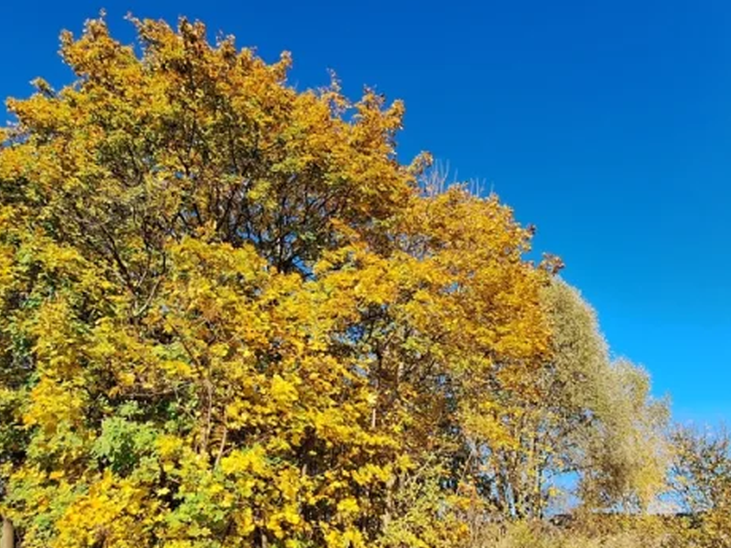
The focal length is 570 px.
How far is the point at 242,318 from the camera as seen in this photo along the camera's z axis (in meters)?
7.04

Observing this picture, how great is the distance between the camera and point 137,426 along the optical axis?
652 cm

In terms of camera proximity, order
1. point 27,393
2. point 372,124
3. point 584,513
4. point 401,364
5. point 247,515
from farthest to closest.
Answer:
point 584,513 > point 372,124 > point 401,364 > point 27,393 > point 247,515

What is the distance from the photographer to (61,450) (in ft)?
22.6

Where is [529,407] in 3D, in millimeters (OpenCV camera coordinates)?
(4931, 4045, 17040)

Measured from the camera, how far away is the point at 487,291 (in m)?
9.62

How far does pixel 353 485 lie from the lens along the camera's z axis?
8135 mm

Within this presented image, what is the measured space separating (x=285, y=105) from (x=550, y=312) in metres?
14.3

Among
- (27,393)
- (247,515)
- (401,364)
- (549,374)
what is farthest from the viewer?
(549,374)

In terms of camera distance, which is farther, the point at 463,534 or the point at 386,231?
the point at 386,231

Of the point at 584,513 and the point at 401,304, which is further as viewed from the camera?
the point at 584,513

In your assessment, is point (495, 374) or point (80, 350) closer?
point (80, 350)

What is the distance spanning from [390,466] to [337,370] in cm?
164

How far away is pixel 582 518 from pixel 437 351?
10.9 m

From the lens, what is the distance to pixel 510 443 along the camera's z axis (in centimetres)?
917

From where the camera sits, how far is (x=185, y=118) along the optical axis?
32.2 feet

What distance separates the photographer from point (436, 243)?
1091 centimetres

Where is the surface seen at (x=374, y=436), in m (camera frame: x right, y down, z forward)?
(0.12, 2.24, 7.67)

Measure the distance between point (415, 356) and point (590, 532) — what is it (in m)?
8.32

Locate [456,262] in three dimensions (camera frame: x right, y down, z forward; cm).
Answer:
(155, -16, 983)

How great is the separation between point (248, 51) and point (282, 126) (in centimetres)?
201

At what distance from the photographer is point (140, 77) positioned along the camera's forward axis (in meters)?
10.2

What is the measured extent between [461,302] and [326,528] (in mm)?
4158
